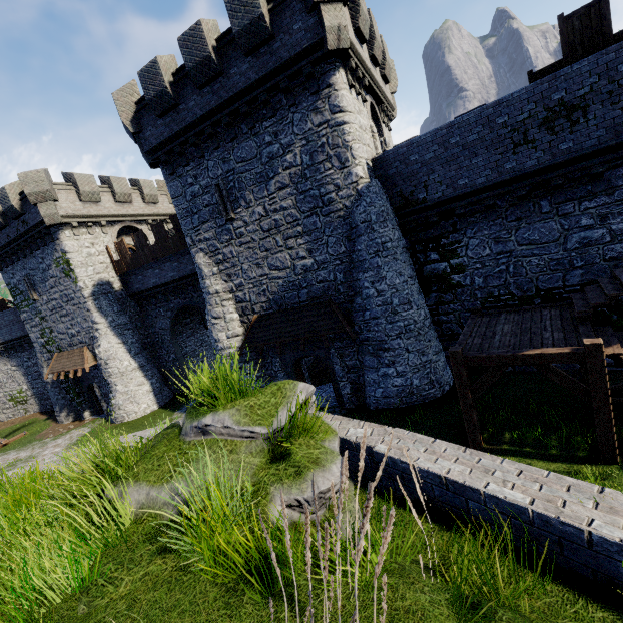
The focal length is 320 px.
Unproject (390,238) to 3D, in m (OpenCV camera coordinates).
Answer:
(3.07, -2.83, 12.57)

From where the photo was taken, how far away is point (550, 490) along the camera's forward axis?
2781 millimetres

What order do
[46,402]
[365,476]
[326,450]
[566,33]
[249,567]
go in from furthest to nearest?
[46,402]
[566,33]
[365,476]
[326,450]
[249,567]

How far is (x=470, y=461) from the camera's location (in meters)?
3.36

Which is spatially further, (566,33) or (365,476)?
(566,33)

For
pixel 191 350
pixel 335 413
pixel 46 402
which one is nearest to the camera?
pixel 335 413

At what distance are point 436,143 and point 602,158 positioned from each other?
5.01 meters

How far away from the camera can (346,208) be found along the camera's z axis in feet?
42.5

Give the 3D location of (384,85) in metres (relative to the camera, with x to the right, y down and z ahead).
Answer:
(4.01, -12.44, 17.81)

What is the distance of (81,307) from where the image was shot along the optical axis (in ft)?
72.5

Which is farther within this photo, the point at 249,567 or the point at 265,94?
the point at 265,94

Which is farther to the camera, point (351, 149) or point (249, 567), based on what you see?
point (351, 149)

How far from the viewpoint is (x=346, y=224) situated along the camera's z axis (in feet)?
43.1

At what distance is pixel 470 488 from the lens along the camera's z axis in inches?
121

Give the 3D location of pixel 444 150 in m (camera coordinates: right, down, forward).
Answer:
(4.93, -5.97, 12.01)

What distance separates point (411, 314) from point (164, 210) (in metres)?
24.4

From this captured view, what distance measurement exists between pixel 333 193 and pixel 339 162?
3.78ft

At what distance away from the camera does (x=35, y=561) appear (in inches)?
126

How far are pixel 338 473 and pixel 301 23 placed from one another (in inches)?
559

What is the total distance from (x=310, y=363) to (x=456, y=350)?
14.2 m

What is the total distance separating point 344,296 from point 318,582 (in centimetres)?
1191

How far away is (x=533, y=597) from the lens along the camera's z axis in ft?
8.07

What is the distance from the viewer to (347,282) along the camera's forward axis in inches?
544
